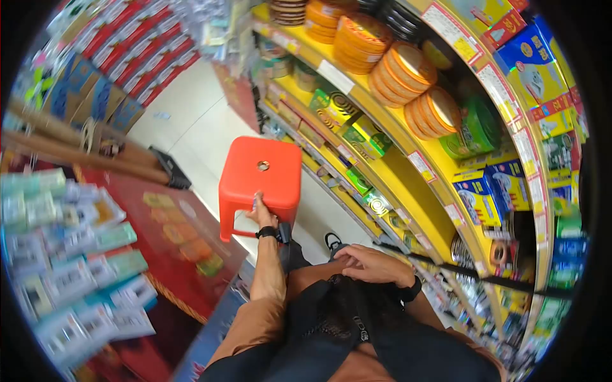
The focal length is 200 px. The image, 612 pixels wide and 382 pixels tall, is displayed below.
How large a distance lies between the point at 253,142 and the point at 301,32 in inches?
17.79

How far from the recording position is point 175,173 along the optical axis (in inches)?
43.06

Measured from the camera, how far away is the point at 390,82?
0.994ft

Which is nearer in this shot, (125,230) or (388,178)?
(125,230)

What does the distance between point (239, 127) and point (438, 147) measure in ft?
4.213

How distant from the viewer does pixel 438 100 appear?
290mm

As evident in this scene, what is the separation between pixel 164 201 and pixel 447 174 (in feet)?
3.534

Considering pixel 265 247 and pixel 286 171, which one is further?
pixel 286 171

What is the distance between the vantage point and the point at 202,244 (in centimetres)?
81.0

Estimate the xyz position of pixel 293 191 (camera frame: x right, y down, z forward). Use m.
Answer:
(-0.004, 0.012, 0.676)

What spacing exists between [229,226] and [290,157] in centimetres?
39.2

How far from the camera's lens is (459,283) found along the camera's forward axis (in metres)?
0.622

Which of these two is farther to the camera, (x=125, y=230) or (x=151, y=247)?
(x=151, y=247)

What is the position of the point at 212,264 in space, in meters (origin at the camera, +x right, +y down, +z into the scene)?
(-0.355, 0.332, 0.750)

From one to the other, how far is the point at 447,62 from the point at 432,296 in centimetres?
162.3

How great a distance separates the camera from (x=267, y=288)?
383 millimetres

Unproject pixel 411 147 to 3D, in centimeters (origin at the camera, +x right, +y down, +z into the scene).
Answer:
(26.9, -9.2, 39.0)

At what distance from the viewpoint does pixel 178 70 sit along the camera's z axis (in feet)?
3.997

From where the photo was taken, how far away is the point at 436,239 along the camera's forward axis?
2.058 ft

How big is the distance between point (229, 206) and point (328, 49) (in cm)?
58.2

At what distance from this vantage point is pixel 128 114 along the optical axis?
102.0 centimetres
